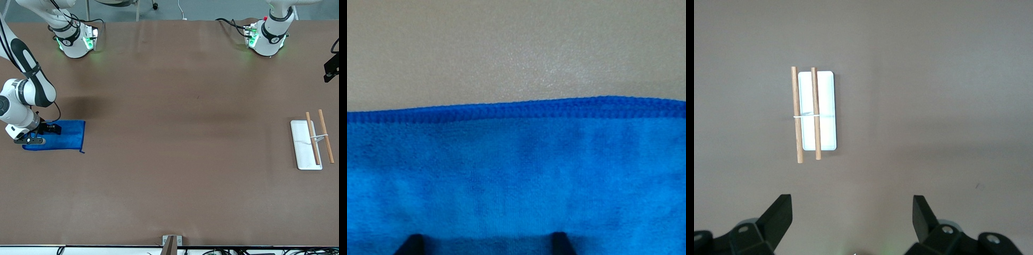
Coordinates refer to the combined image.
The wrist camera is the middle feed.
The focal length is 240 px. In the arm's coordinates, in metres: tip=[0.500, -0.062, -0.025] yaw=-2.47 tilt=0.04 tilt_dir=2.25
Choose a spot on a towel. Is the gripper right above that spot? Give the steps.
Towel: pixel (503, 169)
Where the gripper would land: (488, 239)
Gap right in the image ≈ 0.010 m
Gap up in the image ≈ 0.053 m
Image right, in the arm's axes = (cos(yaw), sin(yaw)) = (cos(-2.47), sin(-2.47)) = (-0.783, -0.622)
Image up, in the arm's axes = (-sin(yaw), cos(yaw)) = (0.622, -0.783)
Move = gap right × image right + gap up × image up = 0.010 × (-0.783, -0.622) + 0.053 × (0.622, -0.783) = (0.025, -0.048) m
Goal = tip + move = (0.500, -0.062) + (0.025, -0.048) = (0.525, -0.110) m
Distance to move = √(0.025² + (-0.048)²) = 0.054 m
Lined up (within 0.02 m)? 0.054 ≥ 0.02, so no
